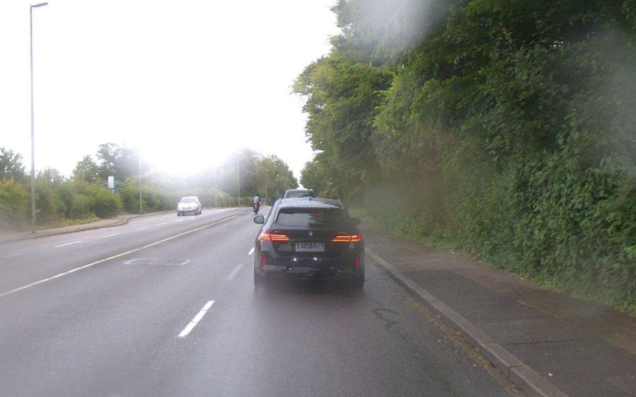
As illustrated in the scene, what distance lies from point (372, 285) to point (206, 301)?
258 cm

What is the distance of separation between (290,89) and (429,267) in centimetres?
4350

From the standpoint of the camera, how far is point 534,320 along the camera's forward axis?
8.61 meters

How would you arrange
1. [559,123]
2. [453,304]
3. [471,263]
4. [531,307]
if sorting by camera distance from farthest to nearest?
1. [471,263]
2. [559,123]
3. [453,304]
4. [531,307]

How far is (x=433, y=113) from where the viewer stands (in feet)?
49.5

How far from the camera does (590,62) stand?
1069 centimetres

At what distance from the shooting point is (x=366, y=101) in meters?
30.4

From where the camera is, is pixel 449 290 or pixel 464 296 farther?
pixel 449 290

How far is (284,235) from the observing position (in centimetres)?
1161

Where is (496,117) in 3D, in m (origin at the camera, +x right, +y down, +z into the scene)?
(2.89, -1.25, 12.15)

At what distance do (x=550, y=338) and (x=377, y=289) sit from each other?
4300mm

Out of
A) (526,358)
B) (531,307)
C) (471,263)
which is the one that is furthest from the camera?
(471,263)

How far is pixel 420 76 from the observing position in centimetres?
1432

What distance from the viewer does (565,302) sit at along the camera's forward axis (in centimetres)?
980

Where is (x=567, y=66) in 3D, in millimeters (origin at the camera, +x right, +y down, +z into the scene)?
(3627, -1831, 10888)

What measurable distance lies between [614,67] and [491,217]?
4.53m

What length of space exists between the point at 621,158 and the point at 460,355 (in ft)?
12.7

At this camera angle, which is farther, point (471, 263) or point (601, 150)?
point (471, 263)

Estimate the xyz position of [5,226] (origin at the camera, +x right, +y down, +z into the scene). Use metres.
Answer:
(-13.98, 1.20, 33.23)

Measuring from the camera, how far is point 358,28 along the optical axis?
57.2 feet

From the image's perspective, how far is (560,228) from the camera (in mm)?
10963

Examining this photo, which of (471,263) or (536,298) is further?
(471,263)

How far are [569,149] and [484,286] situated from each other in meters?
2.71
